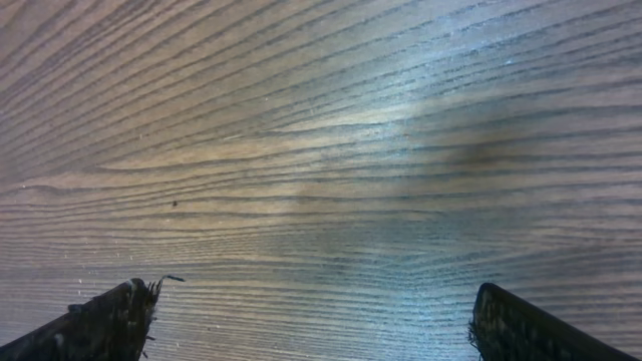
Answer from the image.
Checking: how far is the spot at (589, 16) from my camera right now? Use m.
0.122 m
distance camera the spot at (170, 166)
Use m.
0.204 m
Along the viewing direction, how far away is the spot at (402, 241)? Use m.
0.161 m
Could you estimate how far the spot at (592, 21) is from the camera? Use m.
0.122 m
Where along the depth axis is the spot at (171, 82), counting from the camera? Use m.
0.192 m
